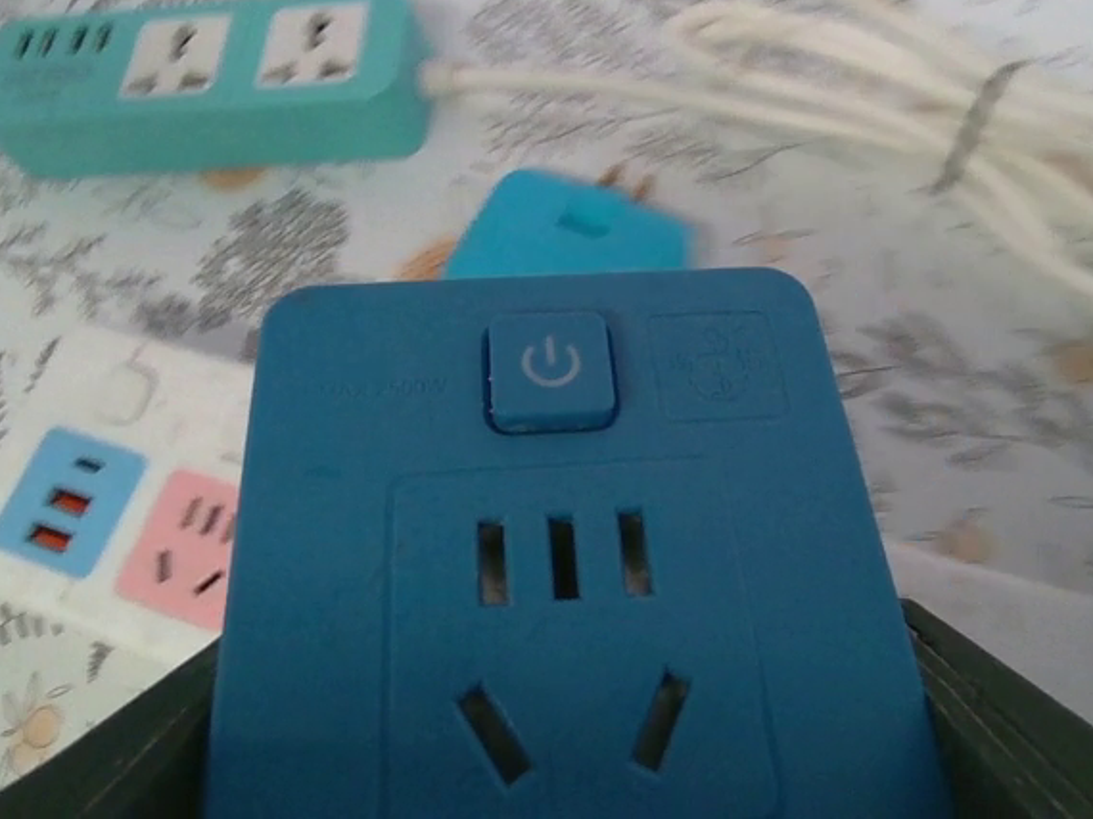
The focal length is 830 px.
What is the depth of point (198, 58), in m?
0.274
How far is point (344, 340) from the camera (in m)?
0.085
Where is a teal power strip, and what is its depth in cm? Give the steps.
Position in the image: (255, 81)
Edge pixels: (190, 6), (201, 168)
Apparent span = sqrt((201 - 190)^2 + (168 - 6)^2) = 162 px
Real span ≈ 5.6 cm
Distance from the camera = focal length * real span / apparent span = 830 * 5.6 / 162 = 28.7 cm
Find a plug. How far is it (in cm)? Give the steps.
Position in the image: (566, 616)
Edge pixels: (239, 542), (881, 543)
Apparent span = sqrt((881 - 239)^2 + (543 - 542)^2) = 642 px
Real span ≈ 6.1 cm
Distance from the camera = focal length * real span / apparent span = 830 * 6.1 / 642 = 7.9 cm
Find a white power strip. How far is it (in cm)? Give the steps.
Position in the image: (137, 397)
Edge pixels: (68, 622), (182, 350)
Apparent span = sqrt((182 - 68)^2 + (622 - 350)^2) = 295 px
Real span ≈ 7.5 cm
Distance from the camera = focal length * real span / apparent span = 830 * 7.5 / 295 = 21.1 cm
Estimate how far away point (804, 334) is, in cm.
8.9
